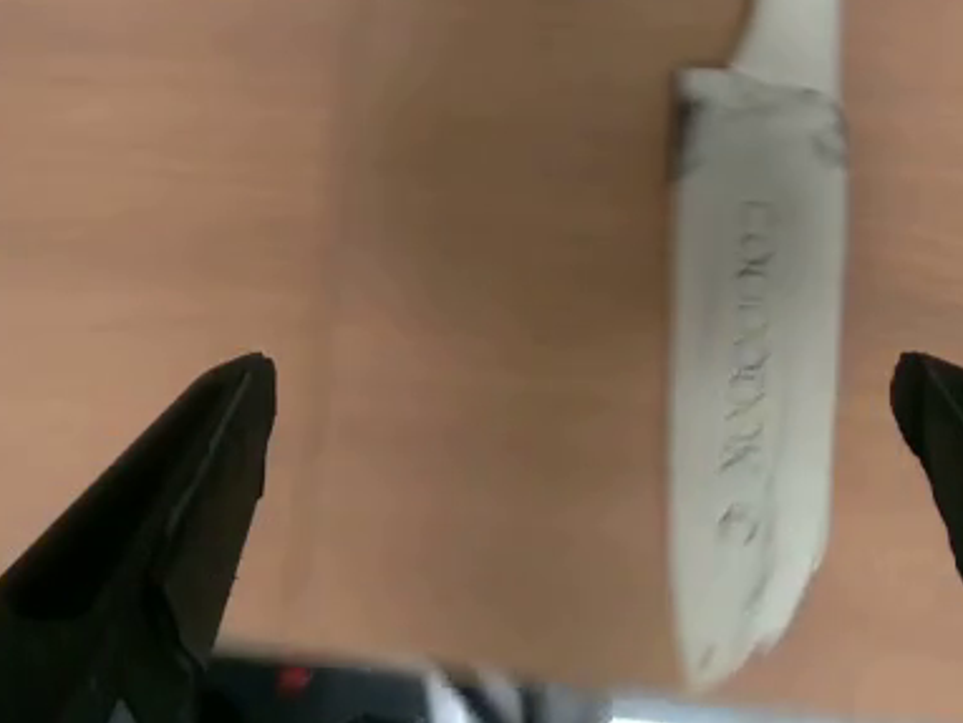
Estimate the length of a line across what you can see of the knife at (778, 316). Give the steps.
Actual size: about 4.7 cm
Edge pixels: (675, 315), (844, 317)
Size in the image = sqrt((844 - 675)^2 + (317 - 315)^2) = 169 px
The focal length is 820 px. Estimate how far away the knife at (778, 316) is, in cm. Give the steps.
Distance from the camera = focal length * actual size / size in the image = 820 * 4.7 / 169 = 22.8 cm
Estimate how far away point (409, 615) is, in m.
0.224
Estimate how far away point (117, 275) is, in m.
0.243
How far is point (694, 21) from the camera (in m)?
0.230
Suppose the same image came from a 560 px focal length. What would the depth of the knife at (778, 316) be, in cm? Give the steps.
Distance from the camera = focal length * actual size / size in the image = 560 * 4.7 / 169 = 15.6 cm
